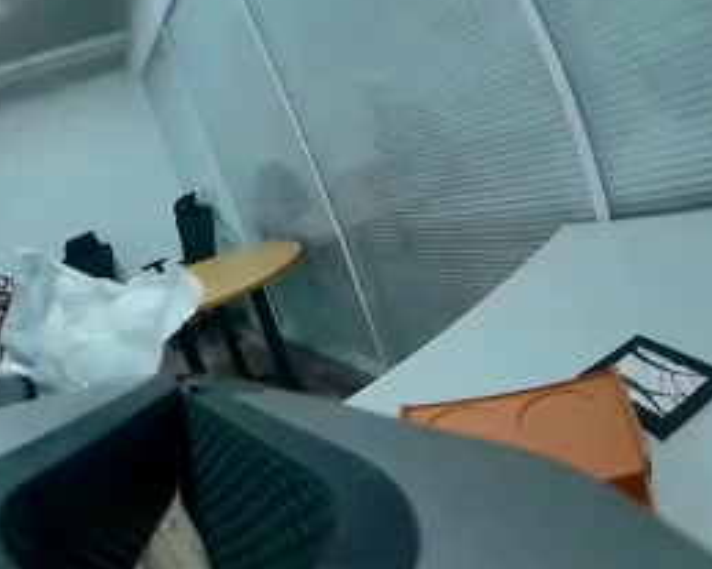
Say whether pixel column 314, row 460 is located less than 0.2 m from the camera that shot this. yes
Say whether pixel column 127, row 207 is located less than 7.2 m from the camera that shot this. yes
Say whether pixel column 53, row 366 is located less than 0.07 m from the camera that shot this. no
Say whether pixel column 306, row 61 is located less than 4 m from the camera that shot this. yes
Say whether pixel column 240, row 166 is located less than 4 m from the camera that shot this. yes
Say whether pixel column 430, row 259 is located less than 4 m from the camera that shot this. yes
